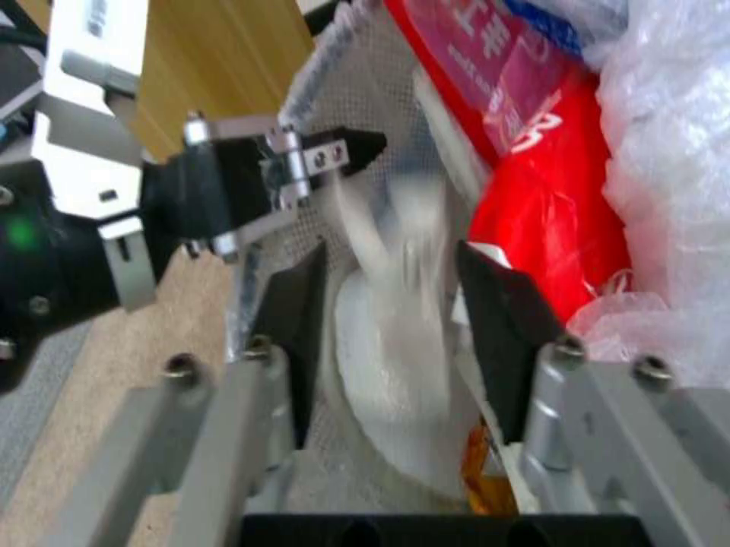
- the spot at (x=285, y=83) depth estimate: 60.6 centimetres.
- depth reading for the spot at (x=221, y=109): 46.9 centimetres.
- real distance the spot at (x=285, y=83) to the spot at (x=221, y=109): 16.5 centimetres.
